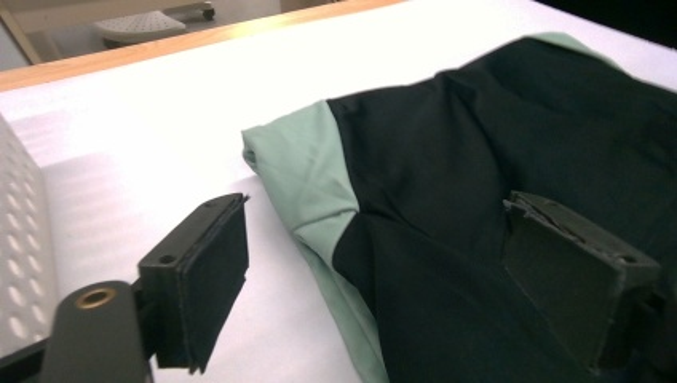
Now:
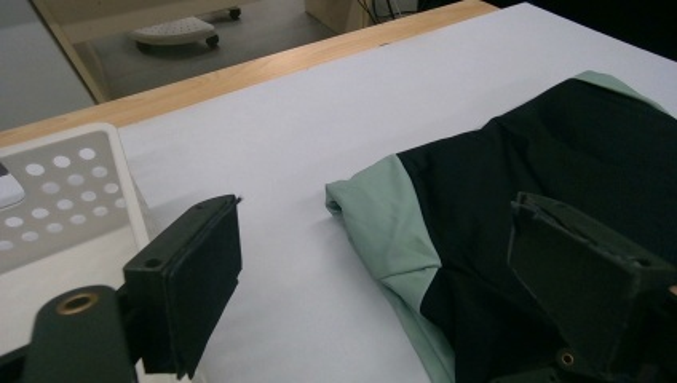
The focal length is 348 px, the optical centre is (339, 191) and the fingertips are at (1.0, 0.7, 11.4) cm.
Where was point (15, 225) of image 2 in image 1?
out of view
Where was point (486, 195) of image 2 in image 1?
[422, 141]
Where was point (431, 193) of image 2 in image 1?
[359, 138]
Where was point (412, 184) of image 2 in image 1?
[337, 127]
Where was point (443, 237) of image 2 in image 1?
[366, 181]
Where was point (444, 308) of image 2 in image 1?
[361, 260]
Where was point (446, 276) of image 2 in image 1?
[364, 222]
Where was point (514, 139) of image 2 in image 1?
[460, 89]
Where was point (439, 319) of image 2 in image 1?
[355, 274]
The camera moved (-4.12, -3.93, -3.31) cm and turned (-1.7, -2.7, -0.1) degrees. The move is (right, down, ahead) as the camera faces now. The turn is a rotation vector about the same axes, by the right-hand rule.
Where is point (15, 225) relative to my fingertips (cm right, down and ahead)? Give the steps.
Same point in image 1: out of view, so can't triangulate
Depth: about 22.9 cm
Right of the camera: about -21.6 cm
Down from the camera: about 2.3 cm
From the fingertips = (right, down, depth) - fingertips = (-21.6, 2.3, 22.9) - (1.0, 0.7, 11.4) = (-22.6, 1.6, 11.5) cm
Between the fingers? no
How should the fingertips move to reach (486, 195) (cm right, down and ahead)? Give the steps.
Same point in image 1: (422, 141)
Lens distortion: small
Corrected for the turn = (422, 141) rotated by (1.7, 2.7, 0.1) degrees = (440, 130)
Parallax in y = 130 - 195 = -65 px
Pixels from centre = 130 - 191 = -61 px
Depth = (focal length * move down - pixels from centre * move ahead) / parallax = (348 * (-3.93) - (-61) * (-3.31)) / (-65) = (-1367.64 - 201.91) / (-65) = -1569.55 / (-65) = 24.1 cm
Right of the camera = (x - centre x) * depth / focal length = (486 - 339) * 24.1 / 348 = 10.2 cm
Down from the camera = (y - centre y) * depth / focal length = (195 - 191) * 24.1 / 348 = 0.3 cm
From the fingertips = (right, down, depth) - fingertips = (10.2, 0.3, 24.1) - (1.0, 0.7, 11.4) = (9.2, -0.4, 12.7) cm
Between the fingers? no
